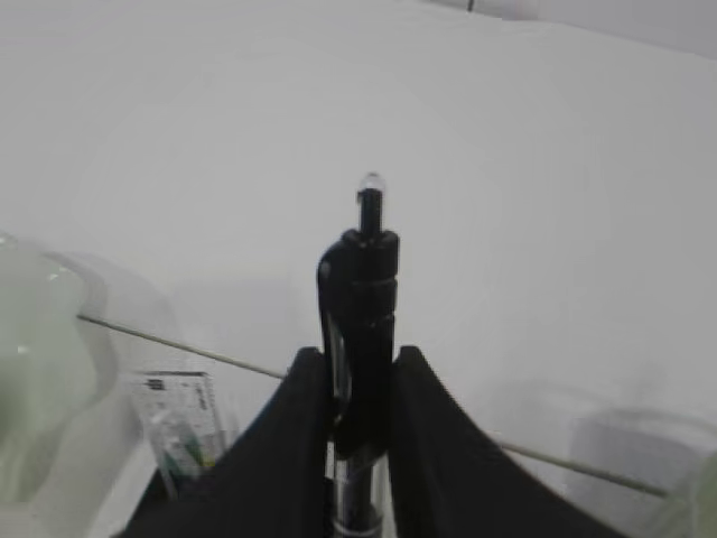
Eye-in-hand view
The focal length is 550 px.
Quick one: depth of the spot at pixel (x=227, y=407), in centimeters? The depth is 34.9 cm.
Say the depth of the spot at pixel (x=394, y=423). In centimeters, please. Its depth is about 10.4 cm.
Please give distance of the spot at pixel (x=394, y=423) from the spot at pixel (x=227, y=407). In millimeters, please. Roughly 270 mm in a straight line.
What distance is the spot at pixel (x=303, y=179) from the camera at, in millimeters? Close to 494 mm.
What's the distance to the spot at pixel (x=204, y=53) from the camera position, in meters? It's roughly 0.612 m from the lens.
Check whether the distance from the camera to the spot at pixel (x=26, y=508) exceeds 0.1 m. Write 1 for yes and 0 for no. 1
